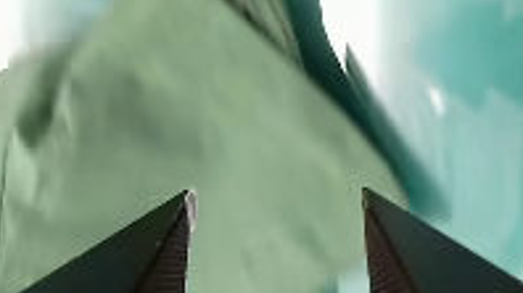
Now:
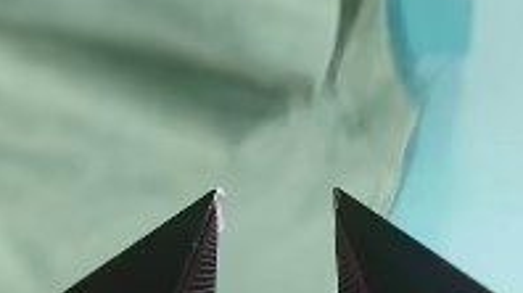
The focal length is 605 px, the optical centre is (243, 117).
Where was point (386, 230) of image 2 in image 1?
on the gripper
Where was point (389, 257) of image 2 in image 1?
on the gripper
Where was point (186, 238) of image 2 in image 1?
on the gripper
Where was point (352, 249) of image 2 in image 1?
on the gripper
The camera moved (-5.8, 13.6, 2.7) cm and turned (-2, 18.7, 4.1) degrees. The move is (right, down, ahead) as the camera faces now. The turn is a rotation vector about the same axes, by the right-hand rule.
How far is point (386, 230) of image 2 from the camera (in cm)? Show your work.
Match in image 1: it moves with the camera, so can't triangulate
Estimated depth ≈ 13.4 cm
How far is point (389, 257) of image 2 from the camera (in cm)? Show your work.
Match in image 1: it moves with the camera, so can't triangulate
Estimated depth ≈ 12.0 cm
